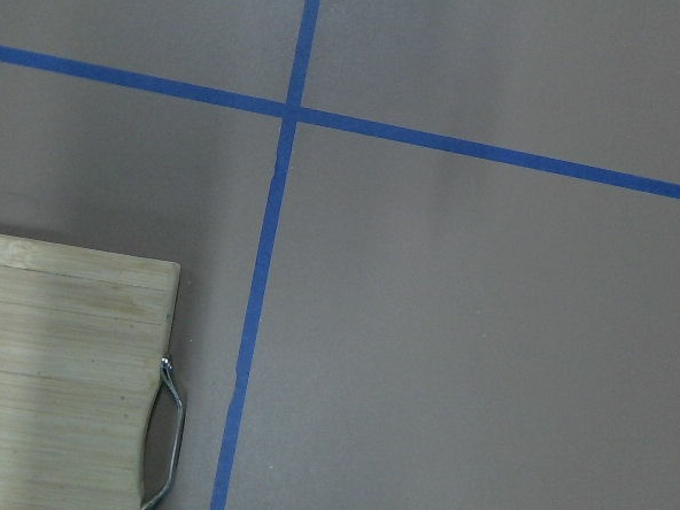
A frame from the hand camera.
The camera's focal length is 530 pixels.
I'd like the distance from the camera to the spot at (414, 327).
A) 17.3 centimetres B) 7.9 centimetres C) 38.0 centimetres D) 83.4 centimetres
C)
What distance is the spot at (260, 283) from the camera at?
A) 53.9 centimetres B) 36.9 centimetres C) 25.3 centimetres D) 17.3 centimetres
B)
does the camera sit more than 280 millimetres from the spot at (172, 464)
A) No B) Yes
B)
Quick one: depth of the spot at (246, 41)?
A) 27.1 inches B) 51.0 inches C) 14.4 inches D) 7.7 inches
C)
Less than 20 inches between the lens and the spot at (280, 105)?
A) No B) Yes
B)
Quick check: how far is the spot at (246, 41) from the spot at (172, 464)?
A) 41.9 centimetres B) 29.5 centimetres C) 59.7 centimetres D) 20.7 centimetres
B)
